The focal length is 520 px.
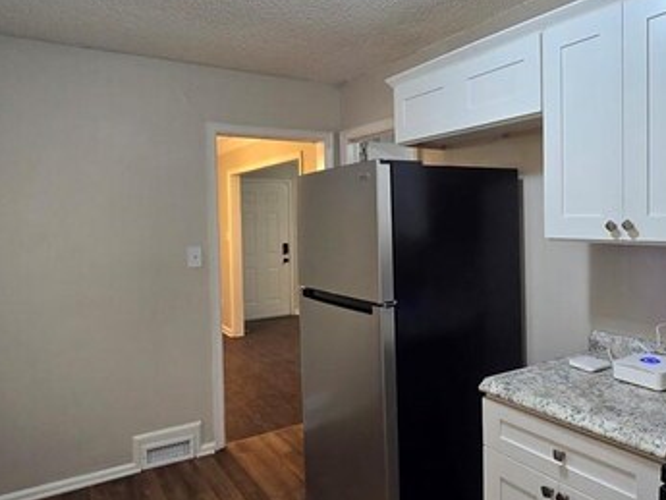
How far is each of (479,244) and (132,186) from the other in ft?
6.83

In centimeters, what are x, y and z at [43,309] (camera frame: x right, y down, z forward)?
(-154, 32, 297)

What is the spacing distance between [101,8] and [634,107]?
90.5 inches

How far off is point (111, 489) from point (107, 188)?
66.2 inches

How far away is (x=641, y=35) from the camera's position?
143 centimetres

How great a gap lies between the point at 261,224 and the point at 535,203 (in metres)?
5.78

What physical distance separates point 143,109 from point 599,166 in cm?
257

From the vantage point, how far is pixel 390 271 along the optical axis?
1.92m

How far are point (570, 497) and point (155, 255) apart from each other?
2589mm

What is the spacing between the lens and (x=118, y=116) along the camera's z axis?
3097 millimetres

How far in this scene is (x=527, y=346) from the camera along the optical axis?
230 centimetres

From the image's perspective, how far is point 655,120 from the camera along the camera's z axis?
142 cm

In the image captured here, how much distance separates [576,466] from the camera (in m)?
1.38

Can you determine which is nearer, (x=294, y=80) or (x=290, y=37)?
(x=290, y=37)

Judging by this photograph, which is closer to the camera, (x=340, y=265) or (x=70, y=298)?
(x=340, y=265)

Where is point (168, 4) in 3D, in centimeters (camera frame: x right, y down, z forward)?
(-72, -111, 238)

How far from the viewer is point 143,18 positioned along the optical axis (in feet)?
8.38

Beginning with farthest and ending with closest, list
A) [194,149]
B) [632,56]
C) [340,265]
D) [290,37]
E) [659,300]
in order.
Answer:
[194,149] → [290,37] → [340,265] → [659,300] → [632,56]

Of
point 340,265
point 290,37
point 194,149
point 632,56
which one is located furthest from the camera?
point 194,149

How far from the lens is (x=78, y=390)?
3061 millimetres

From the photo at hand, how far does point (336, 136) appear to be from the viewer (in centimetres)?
375

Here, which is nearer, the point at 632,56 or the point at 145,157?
the point at 632,56

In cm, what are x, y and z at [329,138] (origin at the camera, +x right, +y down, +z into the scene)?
(-1, -81, 371)
